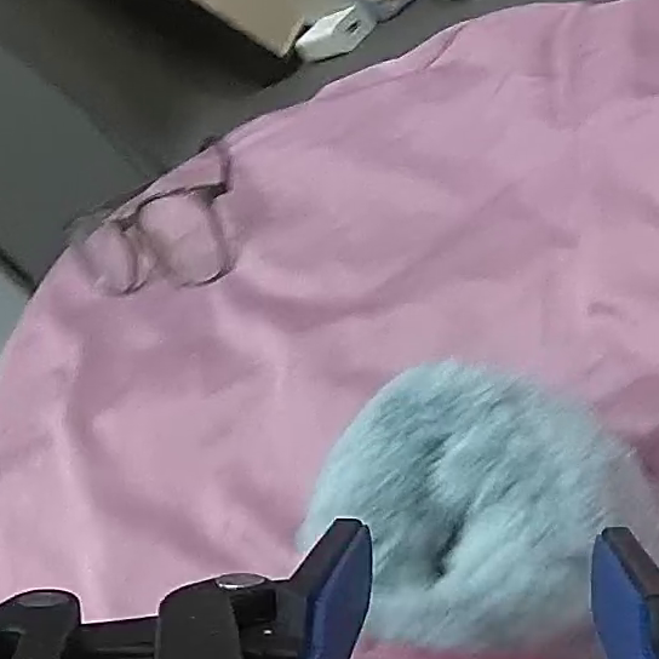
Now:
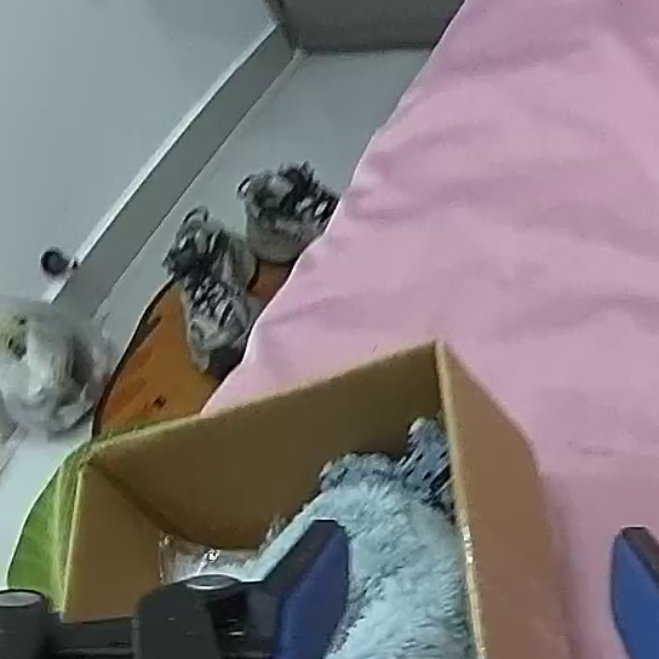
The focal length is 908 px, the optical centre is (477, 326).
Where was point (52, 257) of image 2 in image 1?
out of view
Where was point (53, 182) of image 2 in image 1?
out of view
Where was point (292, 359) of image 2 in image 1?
out of view
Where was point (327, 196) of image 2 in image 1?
hidden
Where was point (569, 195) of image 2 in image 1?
out of view
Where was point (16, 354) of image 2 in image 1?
out of view
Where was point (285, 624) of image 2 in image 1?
on the gripper
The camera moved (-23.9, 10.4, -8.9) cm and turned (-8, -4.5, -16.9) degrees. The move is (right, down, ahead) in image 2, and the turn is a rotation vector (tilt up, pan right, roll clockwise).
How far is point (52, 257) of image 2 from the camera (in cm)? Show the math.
Match in image 1: out of view, so can't triangulate
Estimated depth ≈ 130.8 cm
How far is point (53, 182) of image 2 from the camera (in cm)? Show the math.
Match in image 1: out of view, so can't triangulate
Estimated depth ≈ 131.0 cm
